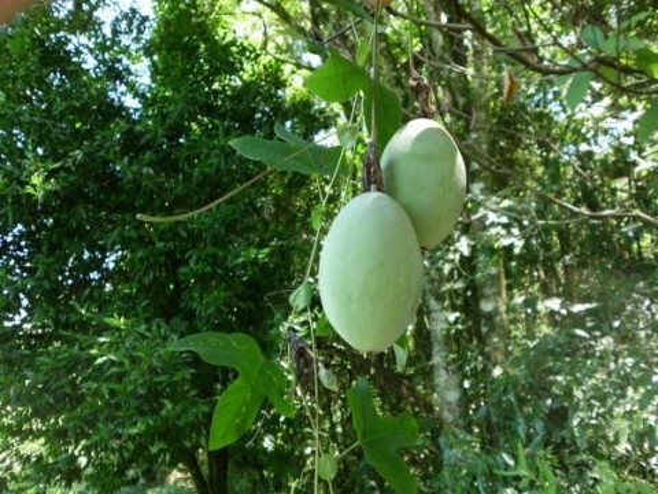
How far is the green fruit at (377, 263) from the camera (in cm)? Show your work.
Endpoints: (370, 191), (370, 352)
True size ≈ 10.4 cm
Size in pixels = 352 − 191 = 161 px
Focal length ≈ 690 px
Distance = focal length × true size / size in pixels = 690 × 10.4 / 161 = 44.6 cm
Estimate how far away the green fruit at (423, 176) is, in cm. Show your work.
Endpoints: (424, 118), (424, 248)
True size ≈ 9.2 cm
Size in pixels = 248 − 118 = 130 px
Distance = focal length × true size / size in pixels = 690 × 9.2 / 130 = 48.8 cm
